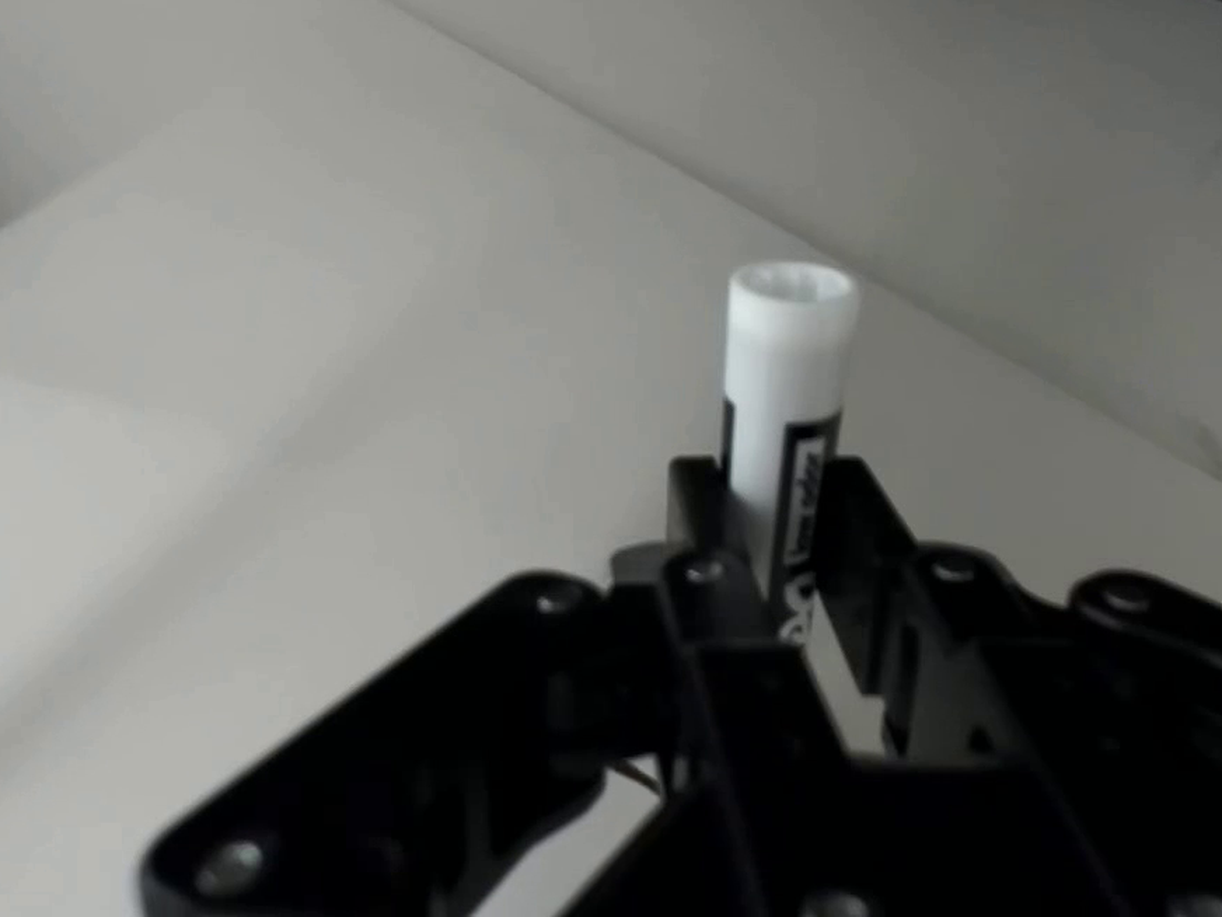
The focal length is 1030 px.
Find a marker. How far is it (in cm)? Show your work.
Position in the image: (791, 297)
Endpoints: (725, 441), (828, 457)
Size in the image = √((828 − 725)² + (457 − 441)²) = 104 px
True size ≈ 1.5 cm
Depth = focal length × true size ÷ size in the image = 1030 × 1.5 ÷ 104 = 14.9 cm
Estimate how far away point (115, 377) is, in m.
0.25
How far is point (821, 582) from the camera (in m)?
0.16
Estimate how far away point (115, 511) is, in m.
0.23
